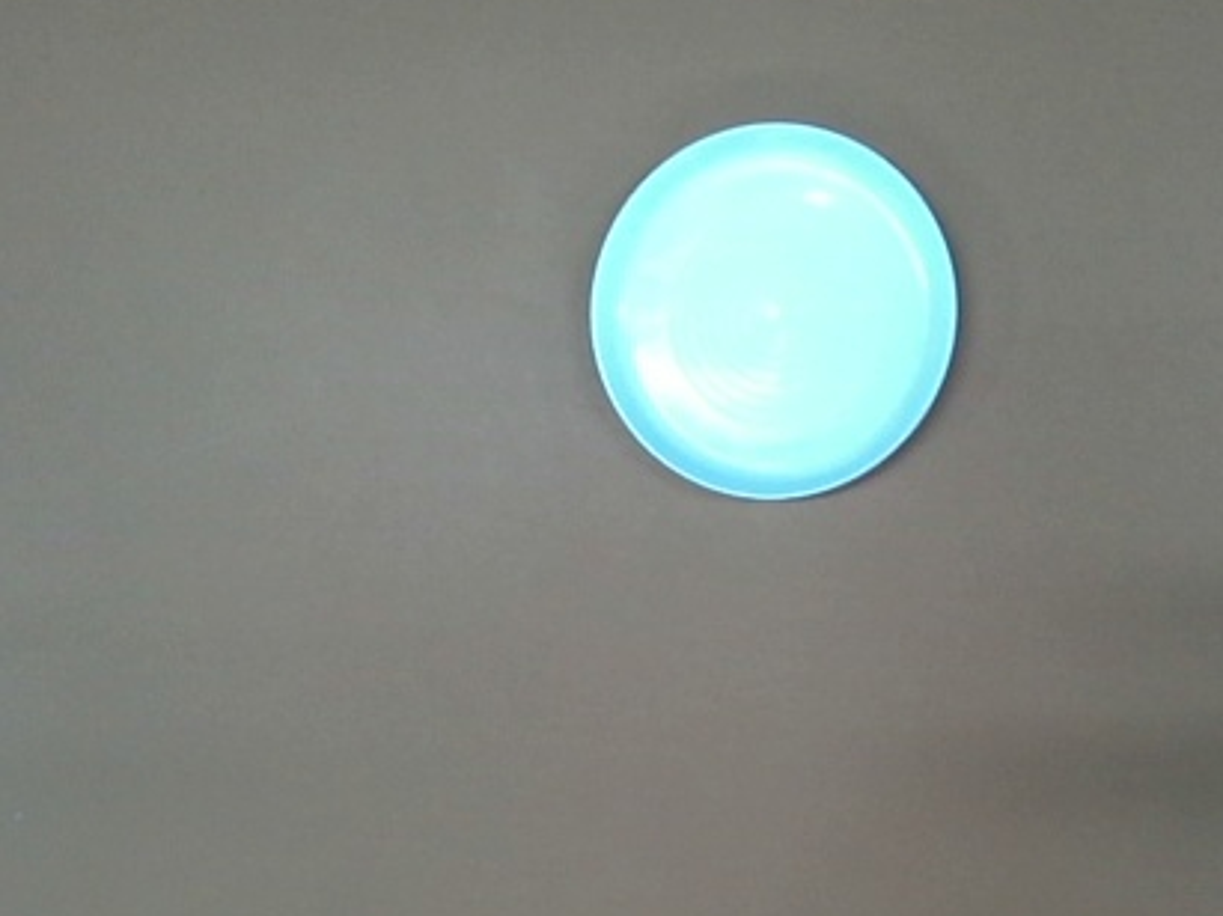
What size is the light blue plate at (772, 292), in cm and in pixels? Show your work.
True span ≈ 18.5 cm
Edges: (775, 126), (775, 498)
Span in the image = 498 - 126 = 372 px
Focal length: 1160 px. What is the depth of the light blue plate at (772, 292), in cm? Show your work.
Distance = focal length · true span / span in the image = 1160 · 18.5 / 372 = 57.7 cm
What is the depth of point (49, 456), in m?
0.653
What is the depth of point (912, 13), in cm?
57.0
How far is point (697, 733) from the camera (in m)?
0.634
